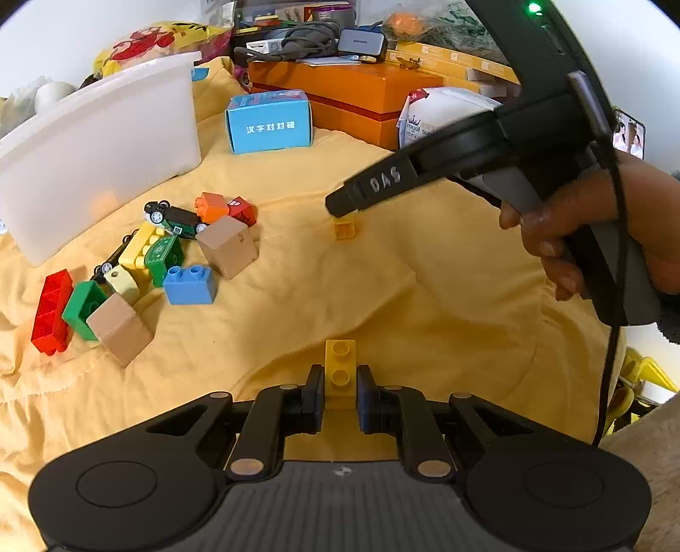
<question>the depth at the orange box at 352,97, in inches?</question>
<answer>12.7in or so.</answer>
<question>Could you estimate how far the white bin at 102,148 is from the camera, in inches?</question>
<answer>Roughly 8.3in.</answer>
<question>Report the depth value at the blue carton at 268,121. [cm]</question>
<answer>31.3cm.</answer>
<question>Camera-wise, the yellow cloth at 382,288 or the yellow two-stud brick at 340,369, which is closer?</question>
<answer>It looks like the yellow two-stud brick is nearer.</answer>
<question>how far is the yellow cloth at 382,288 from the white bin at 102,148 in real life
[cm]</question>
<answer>Roughly 28.5cm.</answer>
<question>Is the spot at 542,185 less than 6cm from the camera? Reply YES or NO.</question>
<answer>NO</answer>
